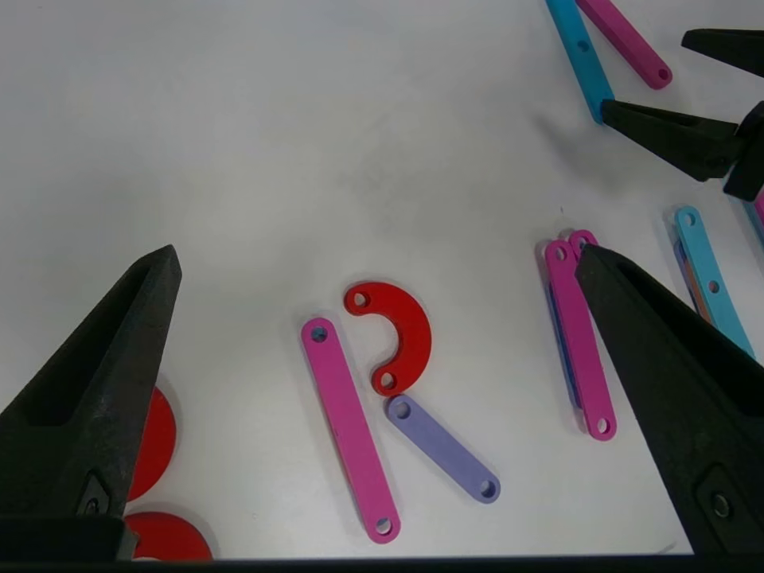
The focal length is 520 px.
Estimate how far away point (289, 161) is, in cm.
31.8
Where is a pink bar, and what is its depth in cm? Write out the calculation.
Location: (325, 355)
Opposite edges: (313, 319), (387, 542)
Size in the image = √((387 − 313)² + (542 − 319)²) = 235 px
Real size ≈ 13.2 cm
Depth = focal length × real size / size in the image = 520 × 13.2 / 235 = 29.2 cm
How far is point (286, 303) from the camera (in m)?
0.303
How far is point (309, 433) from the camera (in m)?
0.294
